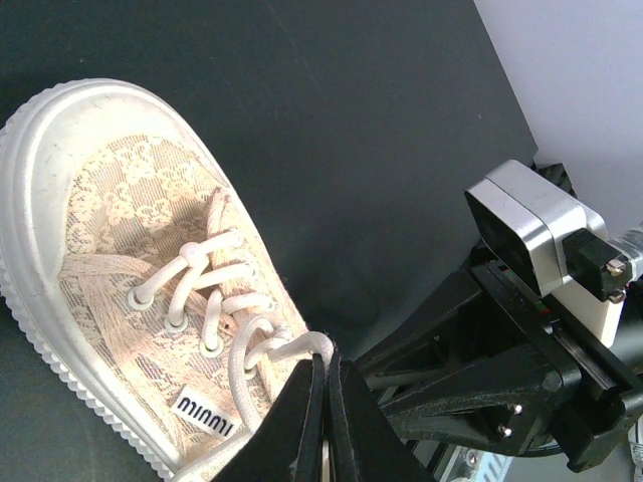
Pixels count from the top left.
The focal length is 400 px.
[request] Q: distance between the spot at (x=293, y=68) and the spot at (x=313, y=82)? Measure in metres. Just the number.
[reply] 0.02
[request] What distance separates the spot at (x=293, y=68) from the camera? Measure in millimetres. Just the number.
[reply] 276
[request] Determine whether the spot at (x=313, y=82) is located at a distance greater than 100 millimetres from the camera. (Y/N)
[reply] Y
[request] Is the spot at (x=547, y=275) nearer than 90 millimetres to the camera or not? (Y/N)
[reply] N
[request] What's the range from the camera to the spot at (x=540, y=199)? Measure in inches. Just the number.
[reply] 5
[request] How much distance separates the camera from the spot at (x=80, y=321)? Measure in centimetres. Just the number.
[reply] 14
